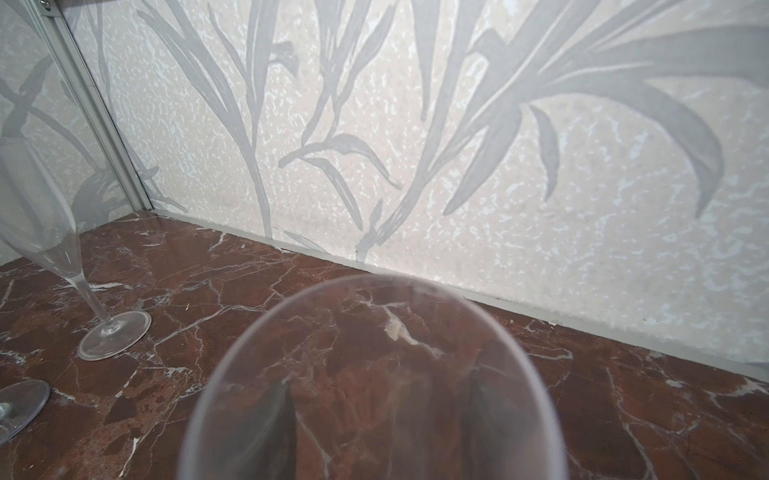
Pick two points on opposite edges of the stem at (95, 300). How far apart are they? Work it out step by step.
Real size ~ 6.3 cm
Edge pixels: (75, 276), (111, 320)
Apparent size = sqrt((111 - 75)**2 + (320 - 276)**2) = 57 px
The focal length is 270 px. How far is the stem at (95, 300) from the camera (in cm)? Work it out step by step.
Depth = focal length * real size / apparent size = 270 * 6.3 / 57 = 29.8 cm
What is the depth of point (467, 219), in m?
0.36
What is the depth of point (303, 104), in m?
0.38
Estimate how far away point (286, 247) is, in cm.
48.3
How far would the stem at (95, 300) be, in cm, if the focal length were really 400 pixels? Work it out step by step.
Depth = focal length * real size / apparent size = 400 * 6.3 / 57 = 44.2 cm
